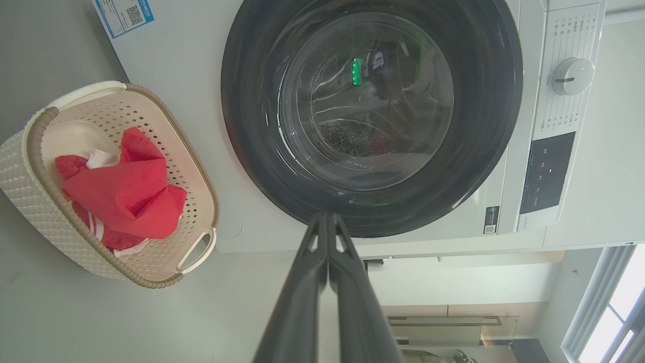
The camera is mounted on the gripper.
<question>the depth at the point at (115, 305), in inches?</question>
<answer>I'd say 17.2 inches.</answer>
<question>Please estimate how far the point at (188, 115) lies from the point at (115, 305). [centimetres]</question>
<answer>They're about 37.5 centimetres apart.</answer>
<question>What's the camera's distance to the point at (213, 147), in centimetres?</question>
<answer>Roughly 47.7 centimetres.</answer>
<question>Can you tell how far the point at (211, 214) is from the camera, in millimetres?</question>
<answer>Somewhere near 448 millimetres.</answer>
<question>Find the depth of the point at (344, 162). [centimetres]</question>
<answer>49.0 centimetres.</answer>
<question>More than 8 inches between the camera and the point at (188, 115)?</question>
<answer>Yes.</answer>
